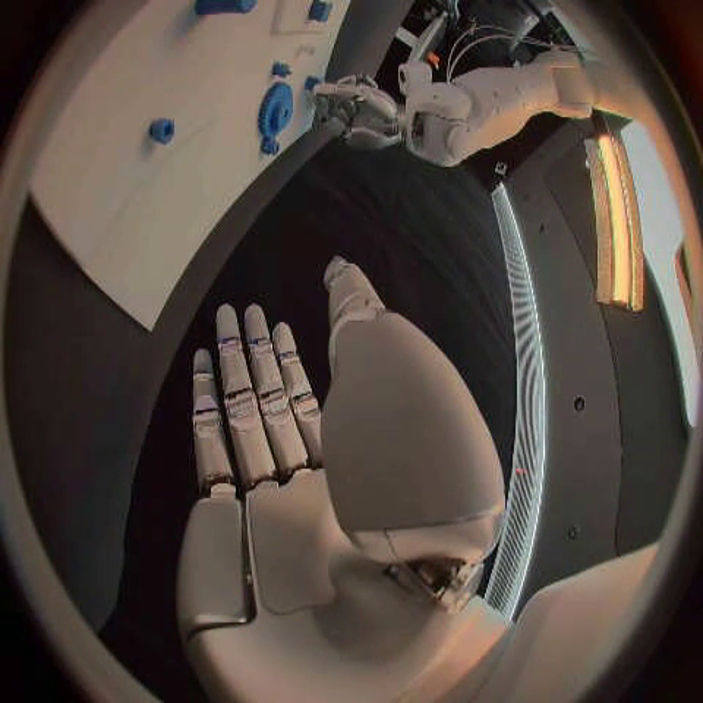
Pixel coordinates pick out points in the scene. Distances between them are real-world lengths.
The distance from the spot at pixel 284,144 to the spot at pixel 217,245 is 6.7in.
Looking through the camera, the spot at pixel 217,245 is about 9.5in away.
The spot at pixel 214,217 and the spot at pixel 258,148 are 3.7in apart.
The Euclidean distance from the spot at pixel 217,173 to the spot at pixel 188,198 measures 1.7in.
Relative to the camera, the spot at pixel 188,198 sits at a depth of 5.2in.
